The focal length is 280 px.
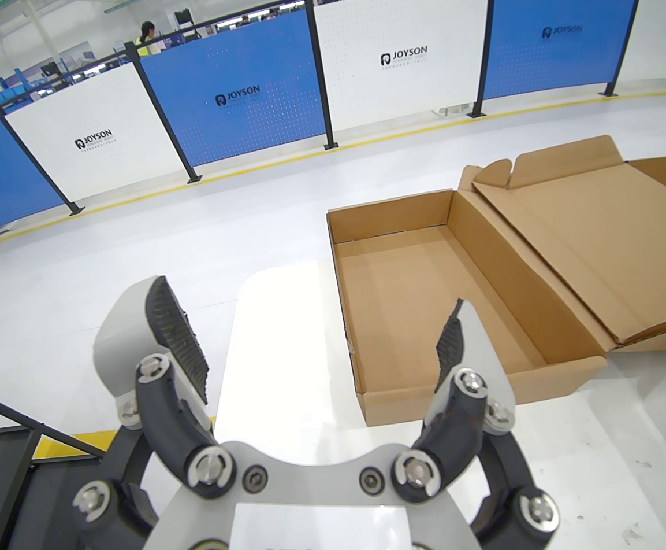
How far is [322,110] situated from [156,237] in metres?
1.742

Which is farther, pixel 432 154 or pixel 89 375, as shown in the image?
pixel 432 154

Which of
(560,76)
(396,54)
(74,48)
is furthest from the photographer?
(74,48)

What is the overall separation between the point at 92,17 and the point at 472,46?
13.741ft

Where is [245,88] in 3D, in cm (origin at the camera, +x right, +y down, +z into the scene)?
(-71.0, -153.0, 220.5)

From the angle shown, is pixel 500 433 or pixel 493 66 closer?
pixel 500 433

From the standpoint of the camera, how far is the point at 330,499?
0.181 feet

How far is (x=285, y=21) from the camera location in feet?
6.516

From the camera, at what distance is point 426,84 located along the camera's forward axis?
8.019ft

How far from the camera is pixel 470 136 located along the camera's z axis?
231.5 centimetres

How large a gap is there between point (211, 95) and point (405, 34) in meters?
1.625

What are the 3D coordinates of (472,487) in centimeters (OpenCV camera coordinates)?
(12.1, 18.2, 23.1)

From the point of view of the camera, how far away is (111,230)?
7.110ft

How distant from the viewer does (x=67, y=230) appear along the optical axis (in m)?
2.330

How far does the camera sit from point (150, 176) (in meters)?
2.506

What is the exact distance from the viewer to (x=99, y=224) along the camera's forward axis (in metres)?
2.278

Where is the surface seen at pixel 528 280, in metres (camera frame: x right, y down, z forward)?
(0.223, 0.007, 0.327)

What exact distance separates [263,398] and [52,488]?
40.76 inches

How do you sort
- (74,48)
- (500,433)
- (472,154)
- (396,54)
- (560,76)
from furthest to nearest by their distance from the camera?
(74,48)
(560,76)
(396,54)
(472,154)
(500,433)

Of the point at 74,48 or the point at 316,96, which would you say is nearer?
the point at 316,96

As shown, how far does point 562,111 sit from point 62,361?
408.5 centimetres

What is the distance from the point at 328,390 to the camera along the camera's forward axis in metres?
0.312

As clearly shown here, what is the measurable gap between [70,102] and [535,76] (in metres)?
4.029
